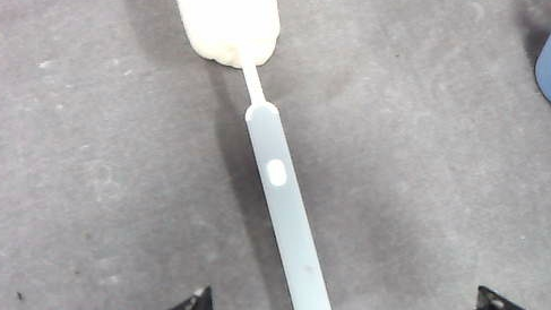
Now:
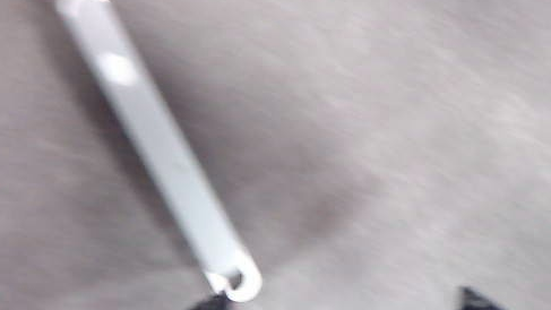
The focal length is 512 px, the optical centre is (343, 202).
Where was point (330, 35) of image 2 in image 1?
[459, 174]
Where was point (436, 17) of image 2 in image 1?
out of view
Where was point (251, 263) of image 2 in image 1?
out of view
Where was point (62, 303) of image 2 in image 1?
out of view
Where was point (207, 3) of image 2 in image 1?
[357, 128]
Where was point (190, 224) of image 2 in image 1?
out of view
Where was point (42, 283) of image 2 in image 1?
out of view
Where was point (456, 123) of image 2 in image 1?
out of view
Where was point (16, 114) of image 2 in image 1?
[181, 192]
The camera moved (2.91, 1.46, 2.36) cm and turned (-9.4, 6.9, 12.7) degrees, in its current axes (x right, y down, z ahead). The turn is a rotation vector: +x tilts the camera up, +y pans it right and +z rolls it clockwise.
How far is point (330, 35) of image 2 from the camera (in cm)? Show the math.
Match in image 1: (459, 174)
Lens distortion: small
Corrected for the turn = (459, 174) rotated by (9.4, -6.9, -12.7) degrees = (380, 72)
Disparity in x = 380 - 330 = 50 px
Pixels from centre = 380 - 343 = 37 px
Depth = (focal length · move right - pixels from centre · move ahead) / disparity = (512 · 2.91 - 37 · 2.36) / 50 = (1489.92 - 87.32) / 50 = 1402.6 / 50 = 28.1 cm
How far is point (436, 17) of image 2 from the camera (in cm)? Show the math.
Match in image 1: out of view, so can't triangulate
Depth ≈ 29.9 cm
